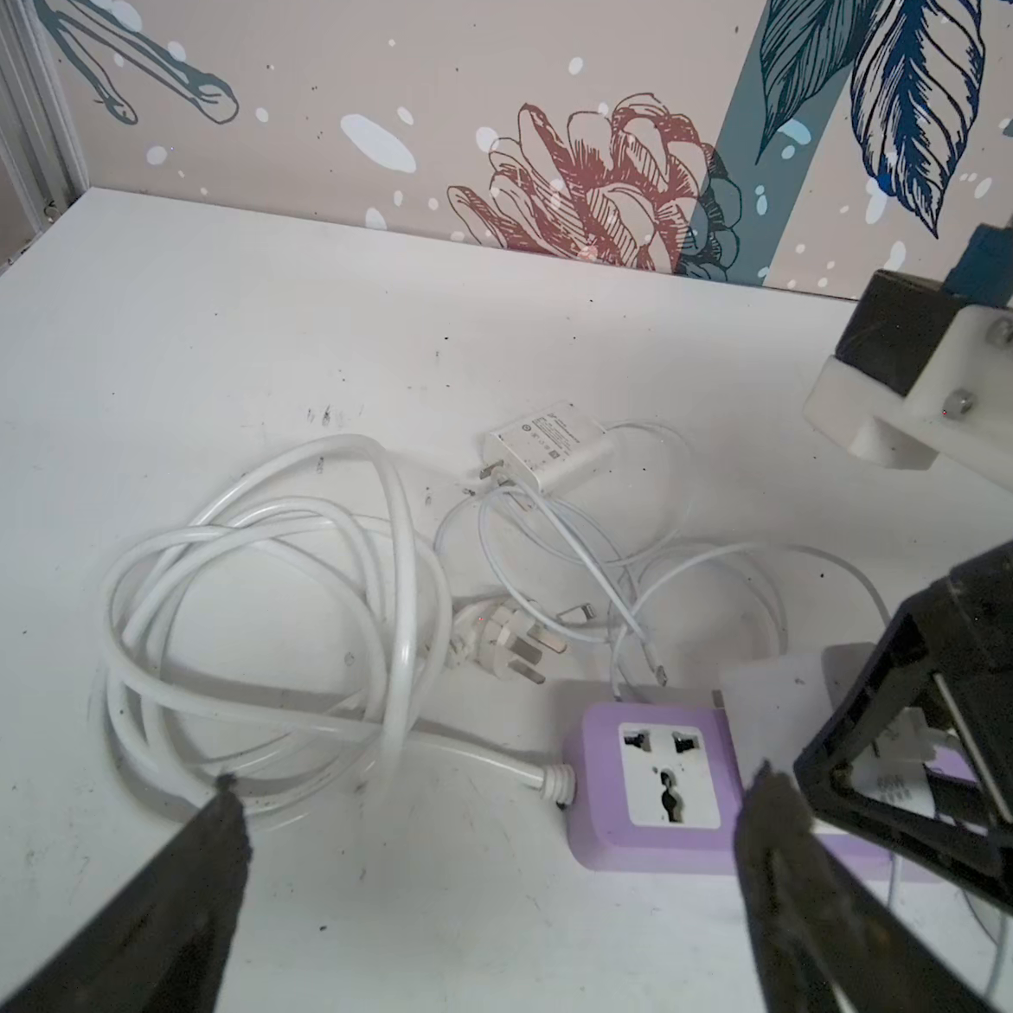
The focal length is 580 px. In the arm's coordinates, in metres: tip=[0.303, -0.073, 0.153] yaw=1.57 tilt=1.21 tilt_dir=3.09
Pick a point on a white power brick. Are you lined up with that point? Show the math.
White power brick: at (550, 448)
Where the gripper would land if lowered vertically: (422, 945)
Offset right in the picture ~ 0.055 m
Offset up in the picture ~ 0.202 m
Picture right, in the arm's axes = (cos(yaw), sin(yaw)) = (cos(1.57), sin(1.57)) = (0.001, 1.000)
Picture up, in the arm's axes = (-sin(yaw), cos(yaw)) = (-1.000, 0.001)
Move = offset right * picture right + offset up * picture up = 0.055 * (0.001, 1.000) + 0.202 * (-1.000, 0.001) = (-0.202, 0.055) m
New position = tip + move = (0.303, -0.073) + (-0.202, 0.055) = (0.101, -0.018) m
Distance to move = sqrt((-0.202)**2 + 0.055**2) = 0.209 m
Lined up (within 0.02 m)? 0.209 >= 0.02, so no
